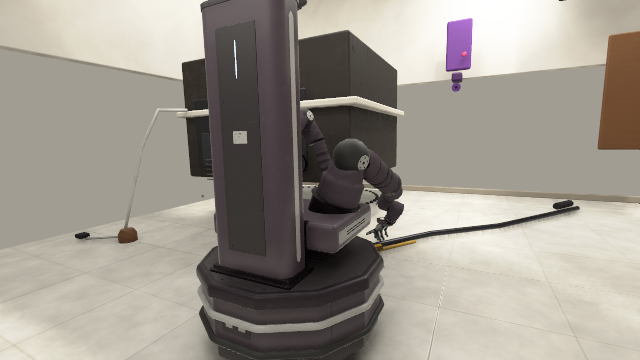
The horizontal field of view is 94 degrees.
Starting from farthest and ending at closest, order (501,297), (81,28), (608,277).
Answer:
(81,28)
(608,277)
(501,297)

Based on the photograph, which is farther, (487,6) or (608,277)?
(487,6)

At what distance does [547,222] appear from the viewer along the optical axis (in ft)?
7.109

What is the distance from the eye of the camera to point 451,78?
2788mm

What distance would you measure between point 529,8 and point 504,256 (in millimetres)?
2436

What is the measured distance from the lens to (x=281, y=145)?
739 millimetres

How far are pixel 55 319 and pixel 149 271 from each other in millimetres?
416

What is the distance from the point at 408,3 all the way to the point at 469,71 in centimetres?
97.1

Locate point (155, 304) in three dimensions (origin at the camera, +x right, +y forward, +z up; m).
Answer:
(-0.651, 1.191, -0.493)

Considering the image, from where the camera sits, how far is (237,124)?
77.8cm

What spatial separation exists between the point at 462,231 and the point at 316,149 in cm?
121.1

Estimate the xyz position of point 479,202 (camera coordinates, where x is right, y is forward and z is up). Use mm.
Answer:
(1517, 2862, -214)

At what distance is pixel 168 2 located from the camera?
2.627 metres

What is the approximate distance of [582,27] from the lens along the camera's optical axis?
256.9 centimetres

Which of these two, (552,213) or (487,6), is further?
(487,6)

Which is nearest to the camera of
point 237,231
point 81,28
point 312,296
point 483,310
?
point 312,296

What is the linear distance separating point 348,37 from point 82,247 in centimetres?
200.6

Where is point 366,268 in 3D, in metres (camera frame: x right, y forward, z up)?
(0.136, 0.882, -0.259)

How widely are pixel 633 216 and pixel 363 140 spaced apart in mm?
2237

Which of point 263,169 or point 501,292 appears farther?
point 501,292

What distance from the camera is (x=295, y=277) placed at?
0.799 meters

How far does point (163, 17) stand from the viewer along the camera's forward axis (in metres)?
2.591

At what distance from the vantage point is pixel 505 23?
2809mm
